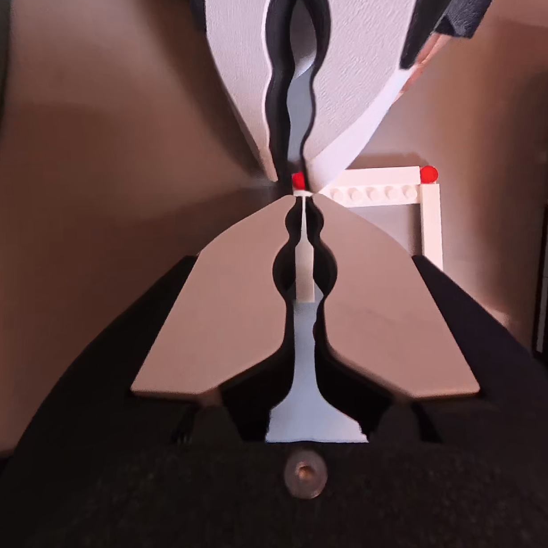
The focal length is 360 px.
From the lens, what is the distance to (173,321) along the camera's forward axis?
3.22 inches

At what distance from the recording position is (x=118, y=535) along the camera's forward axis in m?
0.051

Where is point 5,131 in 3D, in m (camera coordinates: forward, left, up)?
(0.161, 0.117, 0.064)

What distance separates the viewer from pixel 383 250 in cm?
9.5

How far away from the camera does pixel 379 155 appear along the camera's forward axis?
154 mm

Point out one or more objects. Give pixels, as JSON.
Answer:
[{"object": "thin white strip", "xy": [303, 257]}]

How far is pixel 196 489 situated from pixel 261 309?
3.6 centimetres

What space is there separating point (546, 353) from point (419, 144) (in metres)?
0.105

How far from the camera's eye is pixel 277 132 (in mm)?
121

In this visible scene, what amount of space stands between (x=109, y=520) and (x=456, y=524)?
4.3 centimetres

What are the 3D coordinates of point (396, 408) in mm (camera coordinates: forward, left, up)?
(63, -21, -22)

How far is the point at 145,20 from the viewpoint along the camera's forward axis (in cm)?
15.5

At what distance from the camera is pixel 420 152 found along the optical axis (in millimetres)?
153

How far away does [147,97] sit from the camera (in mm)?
157
